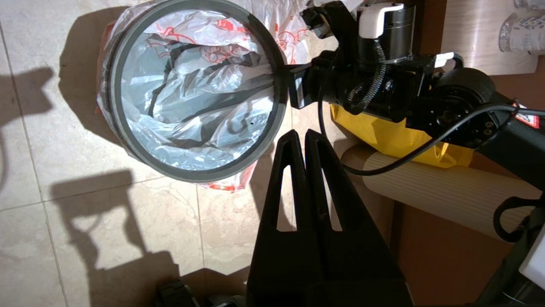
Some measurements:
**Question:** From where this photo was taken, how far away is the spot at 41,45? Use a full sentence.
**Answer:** The distance from the camera to the spot at 41,45 comes out to 55.2 cm.

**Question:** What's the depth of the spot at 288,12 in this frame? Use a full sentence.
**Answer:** The spot at 288,12 appears at a camera distance of 60.0 cm.

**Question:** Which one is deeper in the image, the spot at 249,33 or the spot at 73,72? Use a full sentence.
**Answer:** In terms of distance to the camera, between the spot at 73,72 and the spot at 249,33 the larger belongs to the spot at 73,72.

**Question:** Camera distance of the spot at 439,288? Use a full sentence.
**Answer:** Along the camera's viewing axis, the spot at 439,288 is 114.1 cm out.

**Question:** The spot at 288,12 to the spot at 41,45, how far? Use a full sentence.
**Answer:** The 3D distance between the spot at 288,12 and the spot at 41,45 comes to 46.4 cm.

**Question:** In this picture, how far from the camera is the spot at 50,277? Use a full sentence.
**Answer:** The distance from the camera to the spot at 50,277 comes out to 62.2 cm.

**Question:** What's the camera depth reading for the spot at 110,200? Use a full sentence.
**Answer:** Along the camera's viewing axis, the spot at 110,200 is 65.8 cm out.

